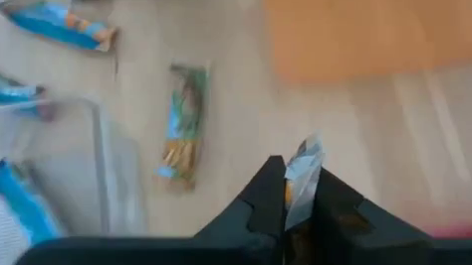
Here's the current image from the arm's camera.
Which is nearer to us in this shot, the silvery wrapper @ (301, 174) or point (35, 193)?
the silvery wrapper @ (301, 174)
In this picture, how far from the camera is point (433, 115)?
around 0.319 metres
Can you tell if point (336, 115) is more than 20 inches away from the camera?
no
